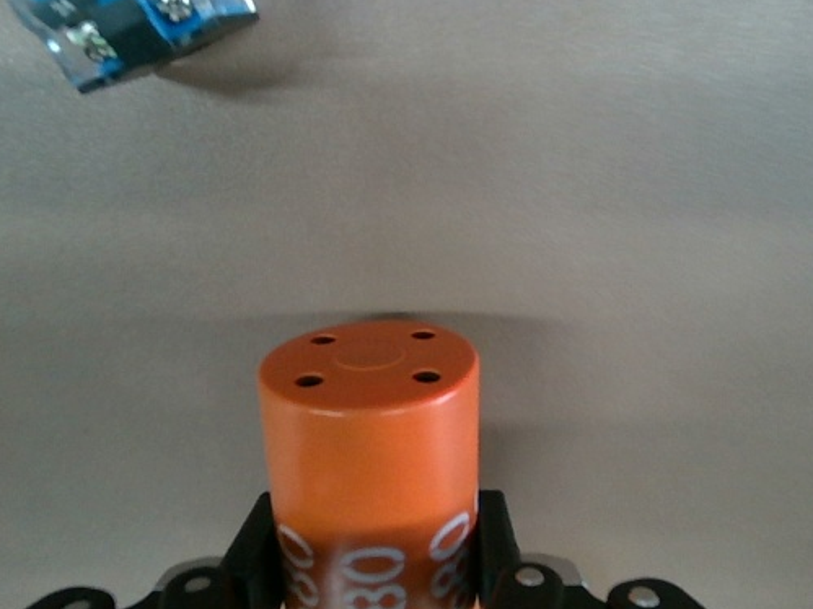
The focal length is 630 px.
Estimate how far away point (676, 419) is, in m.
0.167
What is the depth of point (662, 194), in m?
0.148
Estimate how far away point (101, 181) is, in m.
0.150
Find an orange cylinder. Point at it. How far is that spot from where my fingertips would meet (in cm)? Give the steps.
Where the fingertips would meet: pixel (382, 525), depth ≈ 16.4 cm
Orange cylinder: pixel (369, 403), depth ≈ 11.2 cm
Forward = object depth − fingertip depth = 11.2 − 16.4 = -5.2 cm
Right of the fingertips ≈ 0.1 cm
Down from the fingertips ≈ -4.2 cm
Straight-line distance = √(forward² + right² + down²) = √((-5.2)² + 0.1² + (-4.2)²) = 6.7 cm
